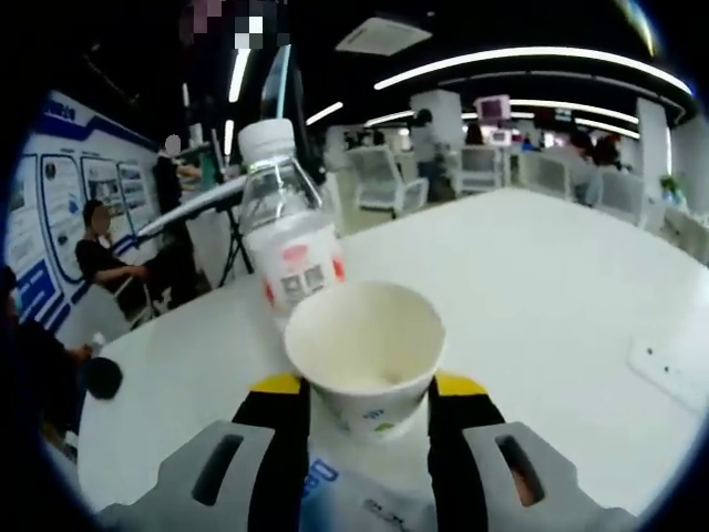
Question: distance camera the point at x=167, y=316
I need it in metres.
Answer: Depth: 0.269 m.

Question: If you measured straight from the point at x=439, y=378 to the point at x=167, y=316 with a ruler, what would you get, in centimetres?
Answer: Estimated: 39.0 cm.

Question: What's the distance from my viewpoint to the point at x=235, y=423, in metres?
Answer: Its depth is about 0.057 m.

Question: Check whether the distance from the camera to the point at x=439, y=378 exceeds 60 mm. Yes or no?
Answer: yes

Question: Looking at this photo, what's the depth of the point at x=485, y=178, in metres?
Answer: Its depth is about 2.099 m.

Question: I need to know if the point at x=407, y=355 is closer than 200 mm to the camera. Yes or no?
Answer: yes

